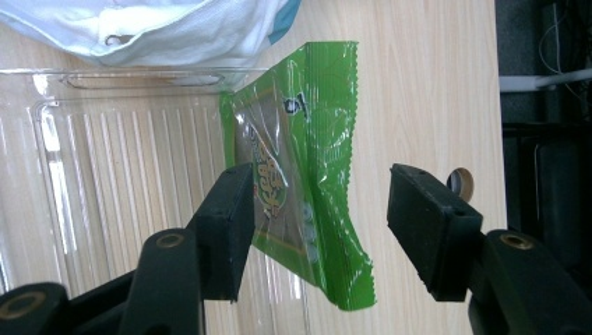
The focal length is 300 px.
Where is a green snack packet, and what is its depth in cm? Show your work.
Pixel: (300, 175)
Endpoints: (287, 56), (304, 278)
Apparent size = sqrt((304 - 287)^2 + (278 - 56)^2) = 223 px
True size: about 10.5 cm
Distance from the camera = focal length * true size / apparent size = 300 * 10.5 / 223 = 14.1 cm
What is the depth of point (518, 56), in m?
1.349
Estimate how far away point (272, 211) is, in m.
0.177
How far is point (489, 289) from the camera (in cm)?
6.3
